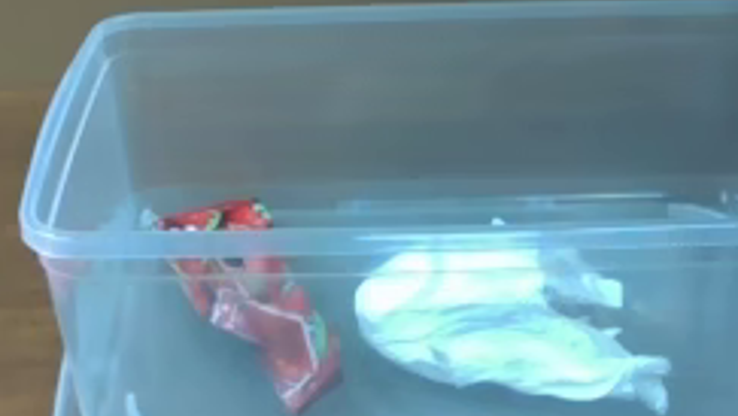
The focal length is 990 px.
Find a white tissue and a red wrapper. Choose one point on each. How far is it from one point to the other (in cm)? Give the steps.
White tissue: pixel (499, 314), depth ~ 30.3 cm
Red wrapper: pixel (250, 296), depth ~ 29.5 cm
Gap across the image ~ 7.7 cm
Depth gap = 30.3 - 29.5 = 0.8 cm
Total distance = sqrt(gap across the image**2 + depth gap**2) = sqrt(7.7**2 + 0.8**2) = 7.7 cm
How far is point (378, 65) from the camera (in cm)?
44.9
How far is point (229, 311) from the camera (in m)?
0.30
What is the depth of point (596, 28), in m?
0.44
